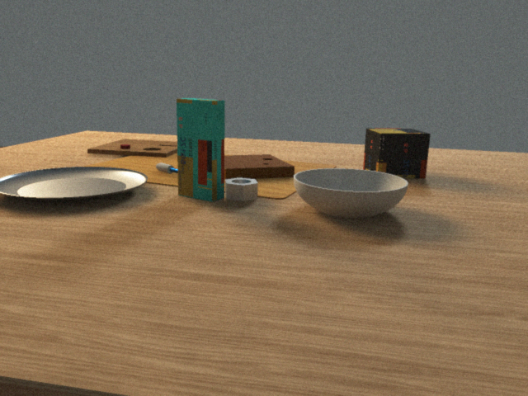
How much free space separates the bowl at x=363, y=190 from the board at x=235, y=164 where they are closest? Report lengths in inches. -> 5
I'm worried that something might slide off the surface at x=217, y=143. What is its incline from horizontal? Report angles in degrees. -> 90
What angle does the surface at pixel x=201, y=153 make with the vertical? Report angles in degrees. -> 0
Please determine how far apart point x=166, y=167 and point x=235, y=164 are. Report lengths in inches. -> 4
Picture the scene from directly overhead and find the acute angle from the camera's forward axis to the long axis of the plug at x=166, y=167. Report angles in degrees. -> 46
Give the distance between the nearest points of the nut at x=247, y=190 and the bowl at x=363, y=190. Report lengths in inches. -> 2
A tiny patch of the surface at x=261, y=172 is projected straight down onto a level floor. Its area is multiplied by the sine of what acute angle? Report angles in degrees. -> 0
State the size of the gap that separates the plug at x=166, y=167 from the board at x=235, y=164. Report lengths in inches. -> 2
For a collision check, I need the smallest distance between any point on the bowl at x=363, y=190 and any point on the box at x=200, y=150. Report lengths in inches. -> 3
